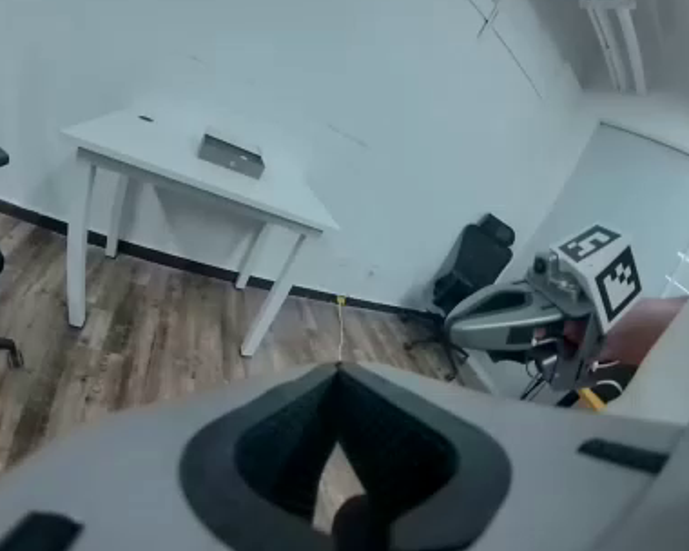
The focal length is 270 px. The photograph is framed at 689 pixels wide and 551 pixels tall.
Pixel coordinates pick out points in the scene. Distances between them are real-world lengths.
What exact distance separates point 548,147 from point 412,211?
1.382m

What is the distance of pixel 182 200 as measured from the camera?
3.714ft

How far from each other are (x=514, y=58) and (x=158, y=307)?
241.1 cm

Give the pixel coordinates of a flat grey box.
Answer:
[232, 153]

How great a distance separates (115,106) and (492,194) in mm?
2303

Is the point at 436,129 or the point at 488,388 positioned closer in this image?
the point at 436,129

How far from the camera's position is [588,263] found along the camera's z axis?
205 millimetres

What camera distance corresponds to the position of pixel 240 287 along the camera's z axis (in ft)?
4.879

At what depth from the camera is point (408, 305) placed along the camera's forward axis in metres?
2.236

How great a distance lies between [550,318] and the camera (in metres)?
0.212

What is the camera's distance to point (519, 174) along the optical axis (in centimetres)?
182.5

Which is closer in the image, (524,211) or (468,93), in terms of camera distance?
(468,93)

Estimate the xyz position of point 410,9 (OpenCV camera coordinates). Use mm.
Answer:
(332, -1232, 912)

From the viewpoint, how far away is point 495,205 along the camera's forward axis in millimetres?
1923

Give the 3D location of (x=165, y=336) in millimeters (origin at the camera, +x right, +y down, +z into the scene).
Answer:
(-734, 272, 1017)

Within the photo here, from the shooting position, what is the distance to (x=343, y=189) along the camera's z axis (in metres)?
1.398

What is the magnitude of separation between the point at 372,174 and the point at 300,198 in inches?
24.19

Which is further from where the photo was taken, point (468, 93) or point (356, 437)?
point (468, 93)
